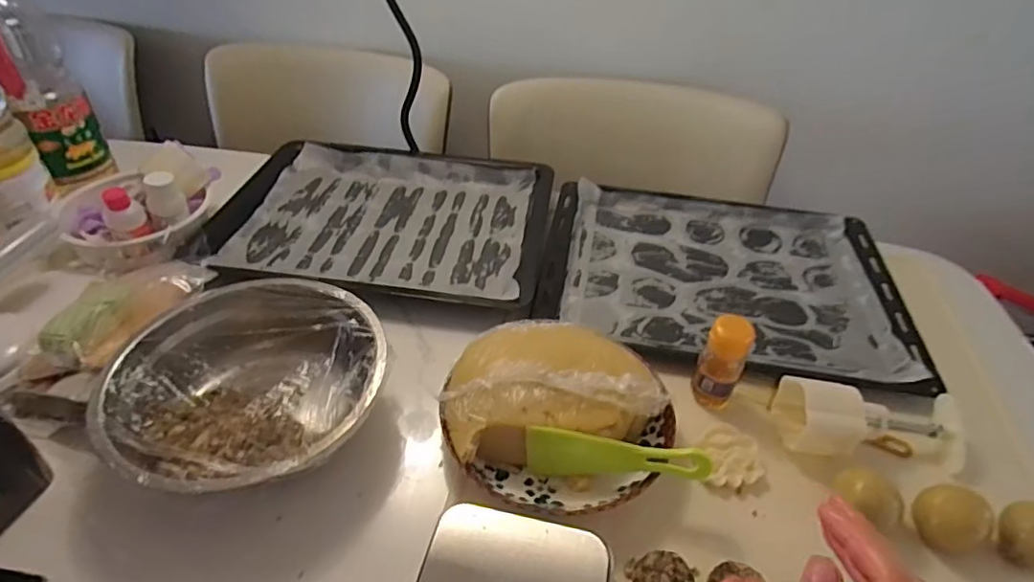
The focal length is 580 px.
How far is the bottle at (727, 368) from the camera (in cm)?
52.1
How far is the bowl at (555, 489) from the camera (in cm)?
48.4
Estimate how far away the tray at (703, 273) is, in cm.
68.0
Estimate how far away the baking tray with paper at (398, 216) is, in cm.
71.5
